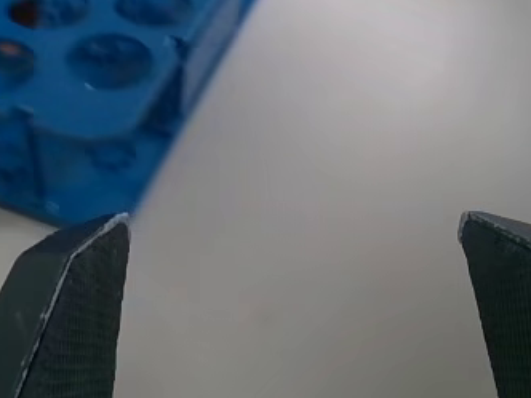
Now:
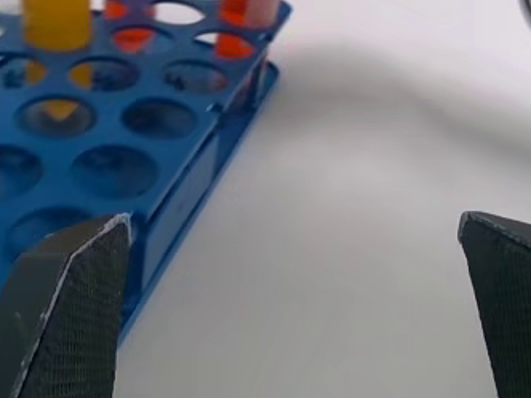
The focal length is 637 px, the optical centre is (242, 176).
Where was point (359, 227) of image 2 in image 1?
[371, 66]
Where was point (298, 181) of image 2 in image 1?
[314, 27]
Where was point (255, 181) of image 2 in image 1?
[274, 27]
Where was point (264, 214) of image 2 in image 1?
[284, 56]
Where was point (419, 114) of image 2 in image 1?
out of view
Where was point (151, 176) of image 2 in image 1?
[184, 11]
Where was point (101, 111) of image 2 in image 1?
out of view
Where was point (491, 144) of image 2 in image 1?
out of view
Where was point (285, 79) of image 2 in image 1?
out of view
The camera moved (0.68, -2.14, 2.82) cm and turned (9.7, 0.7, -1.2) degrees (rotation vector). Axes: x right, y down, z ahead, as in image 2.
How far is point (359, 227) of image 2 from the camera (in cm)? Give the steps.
Match in image 1: (371, 66)
Lens distortion: small
With the camera's turn undone = (371, 66) rotated by (-9.7, -0.7, 1.2) degrees = (362, 178)
Disparity in y = 178 - 227 = -49 px
Pixels from centre = 178 - 176 = 2 px
Depth = (focal length * move down - pixels from centre * move ahead) / disparity = (637 * (-2.14) - 2 * 2.82) / (-49) = (-1363.18 - 5.64) / (-49) = -1368.82 / (-49) = 27.9 cm
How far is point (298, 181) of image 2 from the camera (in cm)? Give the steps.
Match in image 1: (314, 27)
Lens distortion: small
With the camera's turn undone = (314, 27) rotated by (-9.7, -0.7, 1.2) degrees = (306, 139)
Disparity in y = 139 - 181 = -42 px
Pixels from centre = 139 - 176 = -37 px
Depth = (focal length * move down - pixels from centre * move ahead) / disparity = (637 * (-2.14) - (-37) * 2.82) / (-42) = (-1363.18 - (-104.34)) / (-42) = -1258.84 / (-42) = 30.0 cm
